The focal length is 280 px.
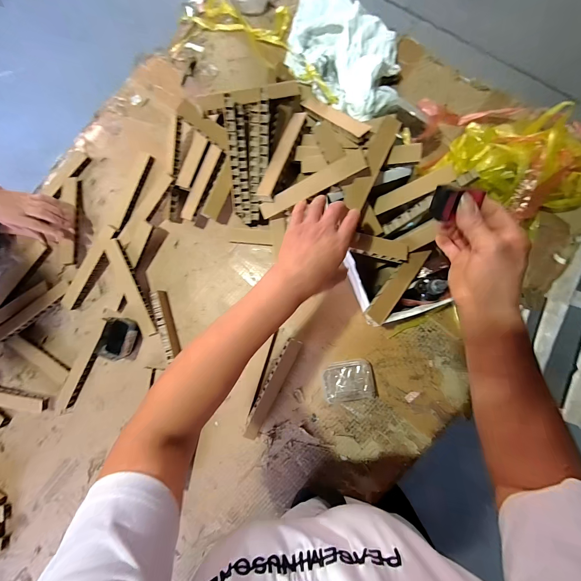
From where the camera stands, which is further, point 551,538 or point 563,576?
point 551,538

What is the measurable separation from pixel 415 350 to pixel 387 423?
5.61 inches

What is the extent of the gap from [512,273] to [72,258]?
0.764 metres

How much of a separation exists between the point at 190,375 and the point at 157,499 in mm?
97

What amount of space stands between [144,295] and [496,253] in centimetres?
57.5

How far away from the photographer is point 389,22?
1255mm

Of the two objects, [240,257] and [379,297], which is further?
[240,257]

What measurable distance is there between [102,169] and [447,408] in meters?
0.872

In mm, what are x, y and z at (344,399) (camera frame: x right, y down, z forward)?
(95, 192, 484)

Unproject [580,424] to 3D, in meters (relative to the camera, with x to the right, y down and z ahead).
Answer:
(1.008, 0.465, 0.957)

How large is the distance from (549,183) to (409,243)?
0.683 feet

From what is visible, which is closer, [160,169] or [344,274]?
[344,274]

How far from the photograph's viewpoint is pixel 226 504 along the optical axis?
52.2 centimetres

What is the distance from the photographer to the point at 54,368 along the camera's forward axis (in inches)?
22.82

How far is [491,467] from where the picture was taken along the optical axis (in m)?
0.317

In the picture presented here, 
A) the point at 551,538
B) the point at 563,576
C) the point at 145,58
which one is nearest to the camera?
the point at 563,576

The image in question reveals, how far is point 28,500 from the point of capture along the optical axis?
0.552m

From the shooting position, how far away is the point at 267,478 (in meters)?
0.518

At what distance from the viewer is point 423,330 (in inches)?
19.90

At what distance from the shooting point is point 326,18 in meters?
0.567

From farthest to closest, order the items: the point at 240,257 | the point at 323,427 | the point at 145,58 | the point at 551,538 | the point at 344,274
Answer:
the point at 145,58 > the point at 240,257 > the point at 323,427 > the point at 344,274 > the point at 551,538

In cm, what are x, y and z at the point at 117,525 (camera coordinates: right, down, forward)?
(-12.0, 16.3, 19.2)

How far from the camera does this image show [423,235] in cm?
45.9
